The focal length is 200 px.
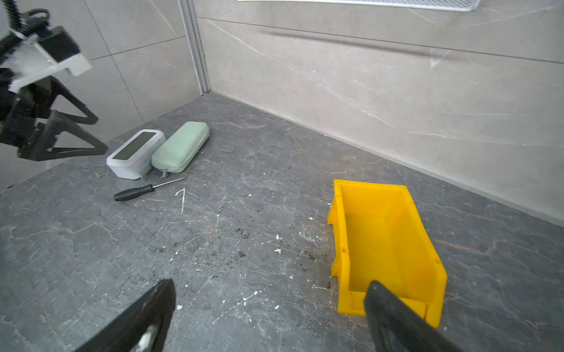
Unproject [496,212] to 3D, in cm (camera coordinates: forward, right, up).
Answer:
(38.4, 44.2, -6.7)

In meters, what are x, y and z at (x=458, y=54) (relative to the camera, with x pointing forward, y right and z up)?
(0.357, 0.341, 0.206)

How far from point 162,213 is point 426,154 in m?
0.61

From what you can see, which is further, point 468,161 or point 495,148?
point 468,161

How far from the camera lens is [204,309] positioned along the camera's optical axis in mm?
290

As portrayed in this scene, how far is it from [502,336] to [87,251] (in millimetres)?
645

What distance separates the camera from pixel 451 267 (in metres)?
0.32

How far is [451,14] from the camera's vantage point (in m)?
0.34

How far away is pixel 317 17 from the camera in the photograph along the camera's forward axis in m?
0.47

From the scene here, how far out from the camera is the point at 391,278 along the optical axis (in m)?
0.31

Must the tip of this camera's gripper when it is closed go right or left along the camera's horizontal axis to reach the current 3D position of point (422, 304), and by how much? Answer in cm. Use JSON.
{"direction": "right", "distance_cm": 19.3}

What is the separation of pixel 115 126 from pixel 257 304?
0.71m

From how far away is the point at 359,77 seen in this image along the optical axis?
47.7 cm

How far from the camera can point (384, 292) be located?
0.08m

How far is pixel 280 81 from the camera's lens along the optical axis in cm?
62.2

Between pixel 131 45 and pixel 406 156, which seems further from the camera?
pixel 131 45

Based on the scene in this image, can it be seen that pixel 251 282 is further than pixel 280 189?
No

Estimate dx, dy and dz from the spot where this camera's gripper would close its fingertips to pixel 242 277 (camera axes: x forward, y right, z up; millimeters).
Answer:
(225, -44, -104)

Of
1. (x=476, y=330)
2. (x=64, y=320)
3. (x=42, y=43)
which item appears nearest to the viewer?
(x=42, y=43)

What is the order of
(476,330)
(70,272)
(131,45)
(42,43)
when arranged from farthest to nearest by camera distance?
1. (131,45)
2. (70,272)
3. (476,330)
4. (42,43)

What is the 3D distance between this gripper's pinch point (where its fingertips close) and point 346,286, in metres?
0.20

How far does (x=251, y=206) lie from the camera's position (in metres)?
0.41

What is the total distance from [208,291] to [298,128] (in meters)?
0.47

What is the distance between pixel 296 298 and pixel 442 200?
357 millimetres

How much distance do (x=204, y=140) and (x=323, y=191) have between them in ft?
1.13

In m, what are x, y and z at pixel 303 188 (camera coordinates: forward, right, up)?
(0.442, 0.075, -0.027)

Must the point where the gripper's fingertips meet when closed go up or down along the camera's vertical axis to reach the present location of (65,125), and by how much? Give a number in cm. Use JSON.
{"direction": "up", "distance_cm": 11.5}
